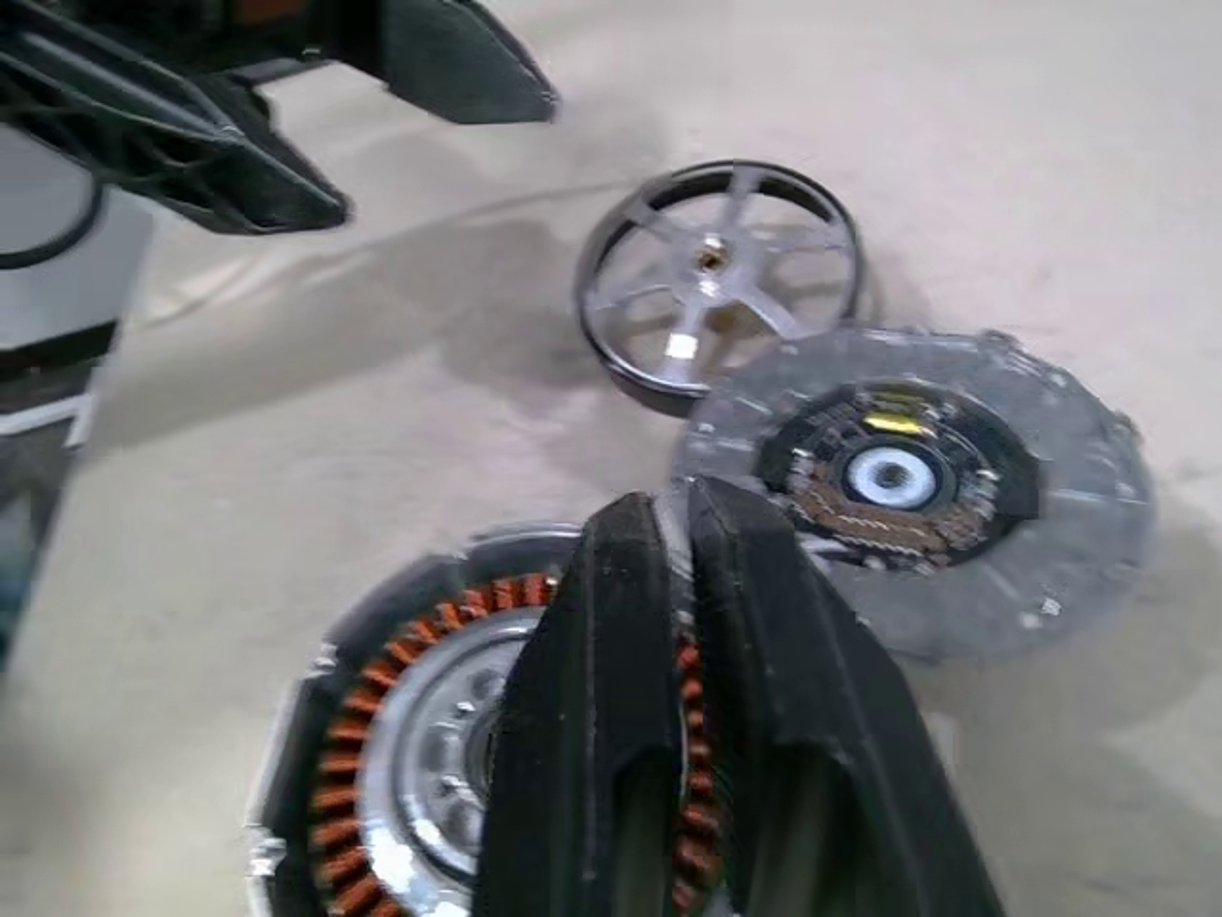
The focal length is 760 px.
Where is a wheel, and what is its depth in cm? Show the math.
Location: (694, 277)
Edges: (591, 342), (838, 200)
Span in the image = sqrt((838 - 591)^2 + (342 - 200)^2) = 285 px
Real span: about 8.3 cm
Depth = focal length * real span / span in the image = 760 * 8.3 / 285 = 22.1 cm
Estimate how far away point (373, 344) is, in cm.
25.4
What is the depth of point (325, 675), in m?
0.146
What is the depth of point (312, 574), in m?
0.195
